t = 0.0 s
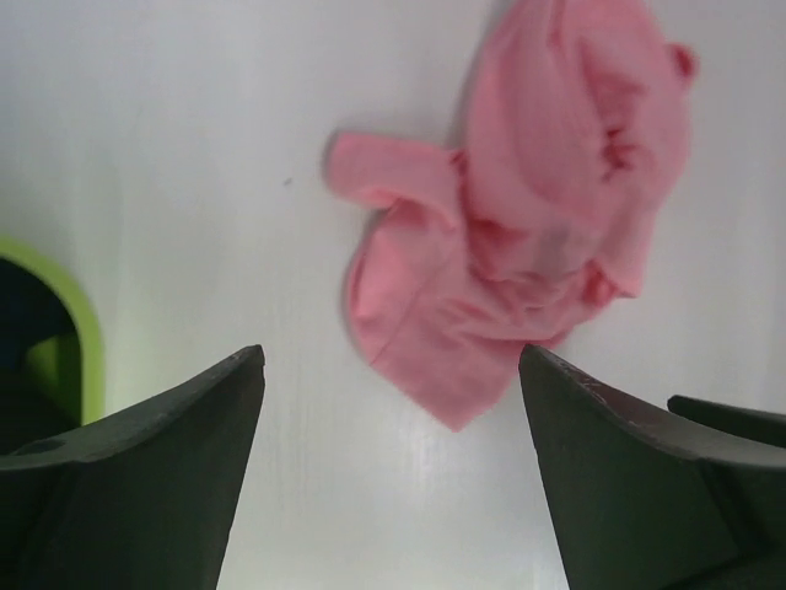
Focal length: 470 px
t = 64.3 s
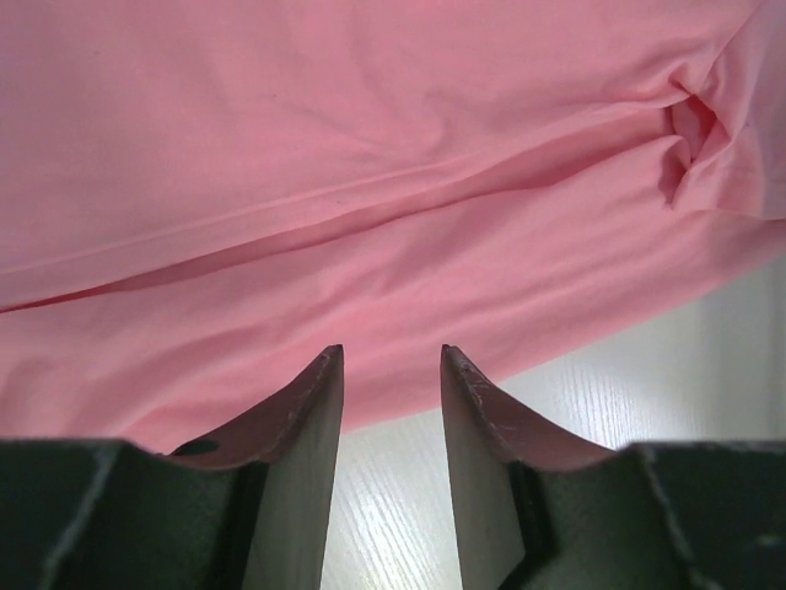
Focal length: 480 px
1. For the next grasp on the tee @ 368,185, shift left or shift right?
left
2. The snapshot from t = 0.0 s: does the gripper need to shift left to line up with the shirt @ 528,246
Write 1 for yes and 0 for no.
0
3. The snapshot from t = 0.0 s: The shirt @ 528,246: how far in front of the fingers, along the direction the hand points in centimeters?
17.1
